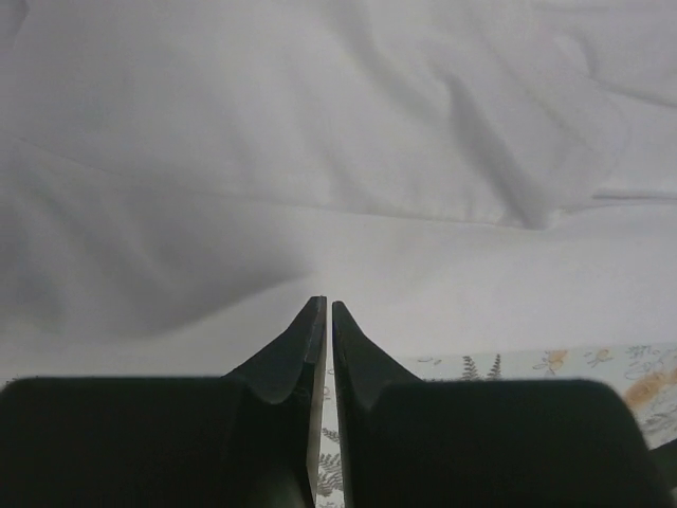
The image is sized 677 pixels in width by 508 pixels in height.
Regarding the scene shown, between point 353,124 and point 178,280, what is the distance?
0.087 meters

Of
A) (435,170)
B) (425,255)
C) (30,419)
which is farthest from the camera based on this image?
(425,255)

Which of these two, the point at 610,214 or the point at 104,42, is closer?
the point at 104,42

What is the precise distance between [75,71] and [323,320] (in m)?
0.101

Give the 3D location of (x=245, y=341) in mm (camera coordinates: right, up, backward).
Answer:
(-37, -36, -181)

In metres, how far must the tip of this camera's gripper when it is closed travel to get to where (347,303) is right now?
0.040

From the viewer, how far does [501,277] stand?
20.9cm

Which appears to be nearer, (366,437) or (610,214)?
(366,437)

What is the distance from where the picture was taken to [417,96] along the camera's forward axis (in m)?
0.149

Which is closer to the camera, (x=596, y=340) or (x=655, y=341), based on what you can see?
(x=596, y=340)

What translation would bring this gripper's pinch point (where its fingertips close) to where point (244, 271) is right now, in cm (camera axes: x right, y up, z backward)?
(-3.2, 1.3, -1.5)

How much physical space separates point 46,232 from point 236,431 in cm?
13.6

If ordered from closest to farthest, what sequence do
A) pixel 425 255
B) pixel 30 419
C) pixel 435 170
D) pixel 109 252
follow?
pixel 30 419, pixel 109 252, pixel 435 170, pixel 425 255

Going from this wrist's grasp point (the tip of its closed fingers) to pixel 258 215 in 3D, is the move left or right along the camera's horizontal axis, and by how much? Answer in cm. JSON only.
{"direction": "left", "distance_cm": 2.5}

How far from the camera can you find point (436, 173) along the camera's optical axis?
0.550 ft

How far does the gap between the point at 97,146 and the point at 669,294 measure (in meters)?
0.326

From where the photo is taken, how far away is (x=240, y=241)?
0.157 metres

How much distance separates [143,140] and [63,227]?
4.0 cm

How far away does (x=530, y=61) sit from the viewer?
0.155m

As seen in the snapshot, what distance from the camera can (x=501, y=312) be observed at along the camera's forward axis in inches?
8.77

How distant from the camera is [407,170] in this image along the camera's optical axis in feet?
0.534

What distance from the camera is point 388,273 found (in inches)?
7.33

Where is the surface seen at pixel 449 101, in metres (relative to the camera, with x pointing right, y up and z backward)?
(0.044, 0.058, -0.153)

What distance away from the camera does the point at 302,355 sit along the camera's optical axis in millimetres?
93

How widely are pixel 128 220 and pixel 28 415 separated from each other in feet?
0.394

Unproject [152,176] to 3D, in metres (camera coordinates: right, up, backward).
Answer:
(-0.058, 0.027, -0.136)

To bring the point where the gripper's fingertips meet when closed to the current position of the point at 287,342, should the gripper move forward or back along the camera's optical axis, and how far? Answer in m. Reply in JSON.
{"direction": "back", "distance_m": 0.048}
